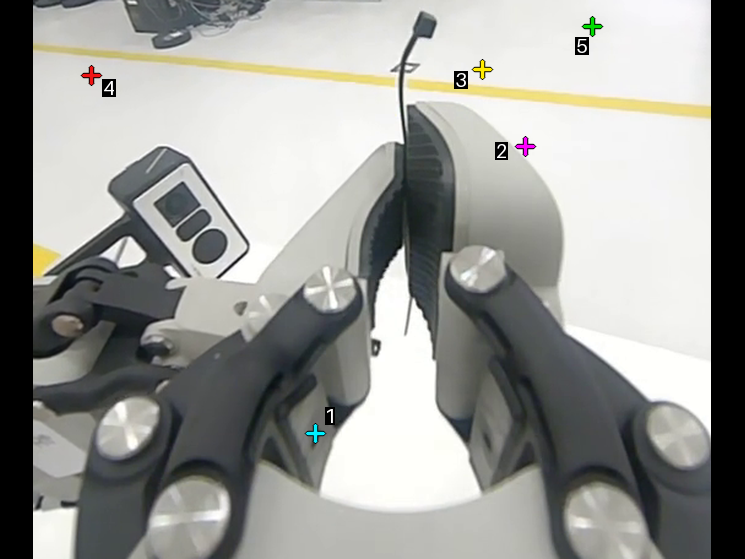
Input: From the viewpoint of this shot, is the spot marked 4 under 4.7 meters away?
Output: yep
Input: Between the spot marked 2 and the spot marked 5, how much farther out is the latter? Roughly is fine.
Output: 0.6 meters
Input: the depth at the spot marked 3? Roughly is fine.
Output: 2.4 meters
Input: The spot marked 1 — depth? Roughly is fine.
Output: 0.1 meters
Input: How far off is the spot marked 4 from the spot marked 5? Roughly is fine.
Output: 2.9 meters
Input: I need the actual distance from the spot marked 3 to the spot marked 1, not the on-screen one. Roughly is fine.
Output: 2.6 meters
